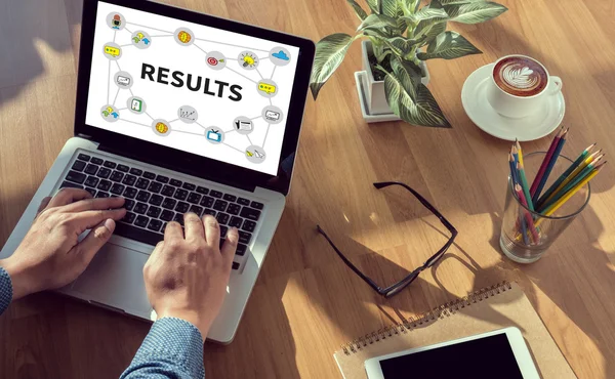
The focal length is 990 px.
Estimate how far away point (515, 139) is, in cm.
136.8
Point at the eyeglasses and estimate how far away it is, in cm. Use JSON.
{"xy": [417, 270], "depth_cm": 126.4}
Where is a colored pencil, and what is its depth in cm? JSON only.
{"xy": [549, 167], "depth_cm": 120.4}
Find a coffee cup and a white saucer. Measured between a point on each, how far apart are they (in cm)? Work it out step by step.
Coffee cup: pixel (520, 86), depth ≈ 135.0 cm
White saucer: pixel (505, 123), depth ≈ 137.6 cm
Offset across the image ≈ 5.1 cm
Depth offset = 137.6 - 135.0 = 2.6 cm
Straight-line distance = √(offset across the image² + depth offset²) = √(5.1² + 2.6²) = 5.7 cm
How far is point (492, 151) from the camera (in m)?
1.376
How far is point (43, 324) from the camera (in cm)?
124.1
